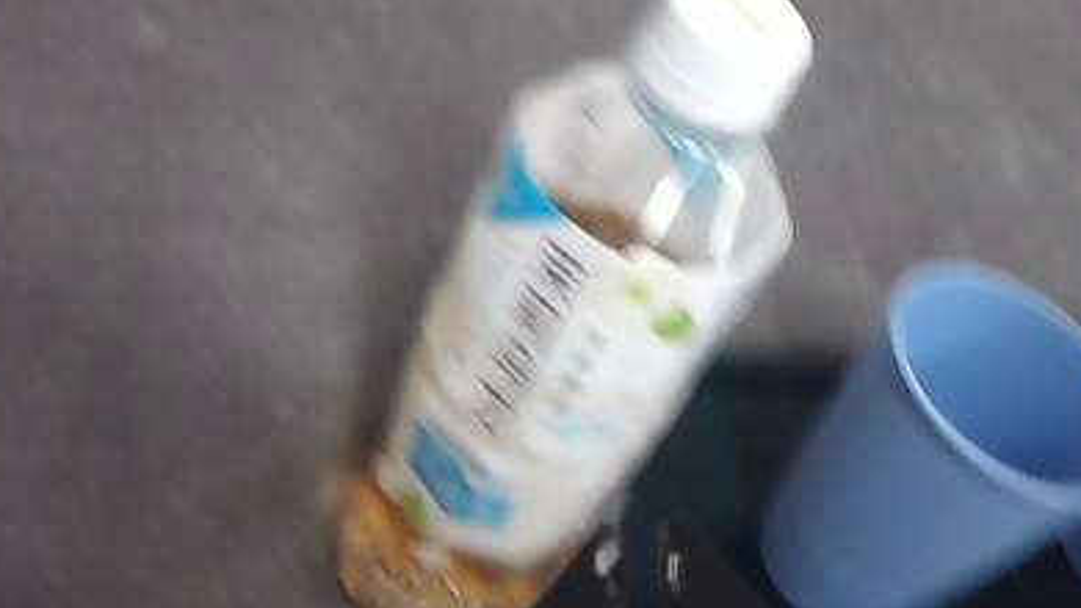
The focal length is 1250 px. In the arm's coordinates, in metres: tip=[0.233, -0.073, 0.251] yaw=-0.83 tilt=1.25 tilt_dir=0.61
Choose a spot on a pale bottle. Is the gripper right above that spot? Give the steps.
Pale bottle: at (573, 321)
Going straight down, the gripper lands: below the image
Gap right in the image ≈ 0.012 m
Gap up in the image ≈ 0.119 m
Image right, in the arm's axes = (cos(yaw), sin(yaw)) = (cos(-0.83), sin(-0.83)) = (0.675, -0.738)
Image up, in the arm's axes = (-sin(yaw), cos(yaw)) = (0.738, 0.675)
Move = gap right × image right + gap up × image up = 0.012 × (0.675, -0.738) + 0.119 × (0.738, 0.675) = (0.096, 0.071) m
Target = tip + move = (0.233, -0.073) + (0.096, 0.071) = (0.329, -0.002) m
Distance to move = √(0.096² + 0.071²) = 0.119 m
Lined up (within 0.02 m)? 0.119 ≥ 0.02, so no
